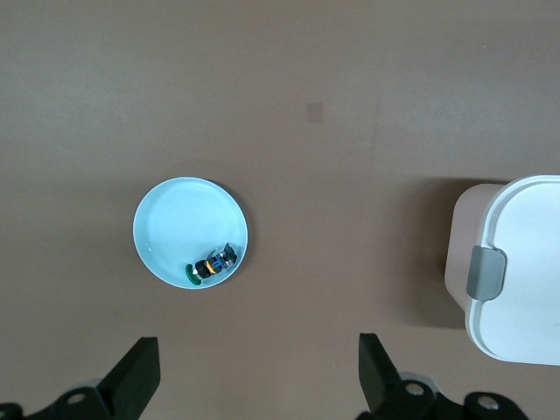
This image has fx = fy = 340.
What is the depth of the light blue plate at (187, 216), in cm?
54.9
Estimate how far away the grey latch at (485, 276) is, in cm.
39.9
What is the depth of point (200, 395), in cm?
61.4
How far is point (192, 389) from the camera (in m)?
0.613
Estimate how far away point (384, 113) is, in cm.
51.5
